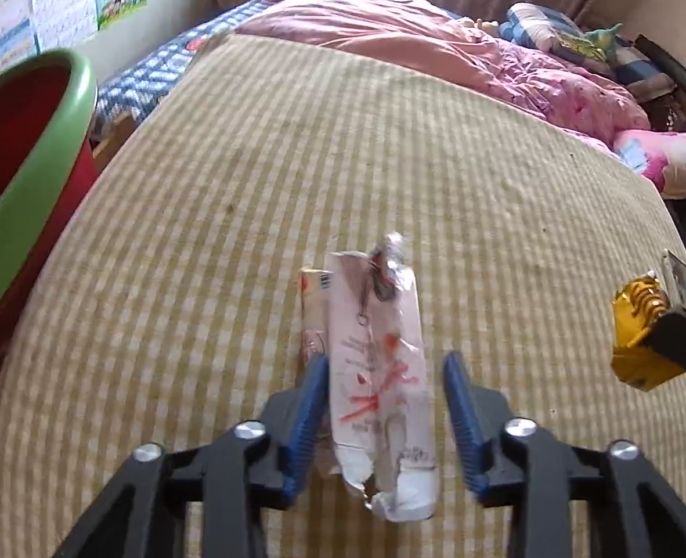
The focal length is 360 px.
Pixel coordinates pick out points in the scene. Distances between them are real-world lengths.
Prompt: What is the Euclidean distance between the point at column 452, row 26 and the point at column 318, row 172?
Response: They're about 1.148 meters apart.

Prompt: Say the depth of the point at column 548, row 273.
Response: I'd estimate 0.196 meters.

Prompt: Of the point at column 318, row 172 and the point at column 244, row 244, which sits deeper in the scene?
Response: The more distant is the point at column 318, row 172.

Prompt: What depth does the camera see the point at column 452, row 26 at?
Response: Maybe 0.947 meters.

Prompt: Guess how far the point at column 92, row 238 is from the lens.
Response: Depth: 0.152 meters.

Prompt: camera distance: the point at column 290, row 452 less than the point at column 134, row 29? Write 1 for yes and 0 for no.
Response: 1

